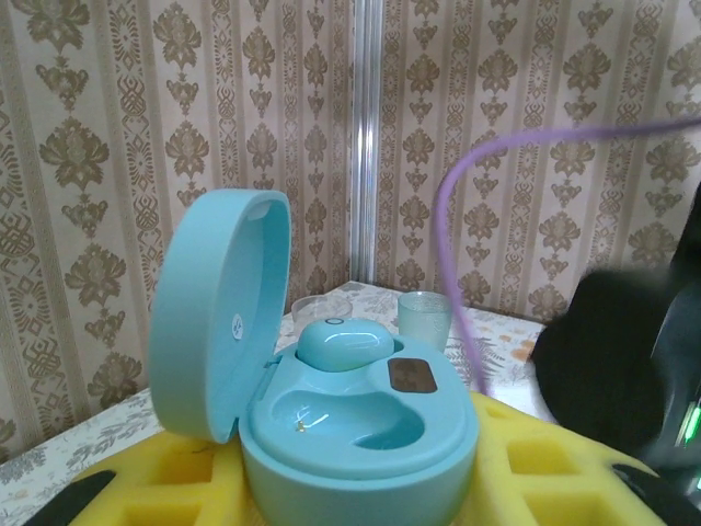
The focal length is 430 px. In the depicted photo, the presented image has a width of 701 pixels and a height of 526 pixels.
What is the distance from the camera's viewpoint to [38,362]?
448 millimetres

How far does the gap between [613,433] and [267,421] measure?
0.438ft

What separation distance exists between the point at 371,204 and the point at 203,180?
0.425 m

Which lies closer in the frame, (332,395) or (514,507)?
(514,507)

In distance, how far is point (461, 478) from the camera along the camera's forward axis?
6.0 centimetres

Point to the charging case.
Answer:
(362, 438)

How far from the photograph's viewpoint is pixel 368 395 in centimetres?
7.3

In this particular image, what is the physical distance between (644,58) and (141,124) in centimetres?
72.2

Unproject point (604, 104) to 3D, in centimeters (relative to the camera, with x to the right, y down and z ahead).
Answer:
(40.2, -25.6, 68.0)

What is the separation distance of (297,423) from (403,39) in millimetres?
885

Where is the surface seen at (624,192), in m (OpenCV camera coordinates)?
(0.443, -0.117, 0.692)

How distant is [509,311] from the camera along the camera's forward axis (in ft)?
2.759

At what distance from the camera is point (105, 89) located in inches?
18.24

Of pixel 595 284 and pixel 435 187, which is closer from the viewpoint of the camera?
pixel 595 284

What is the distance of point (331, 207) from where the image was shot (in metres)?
0.875

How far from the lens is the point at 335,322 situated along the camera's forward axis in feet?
0.297

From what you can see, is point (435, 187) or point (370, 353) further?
point (435, 187)

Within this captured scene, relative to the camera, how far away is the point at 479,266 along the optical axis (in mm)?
853
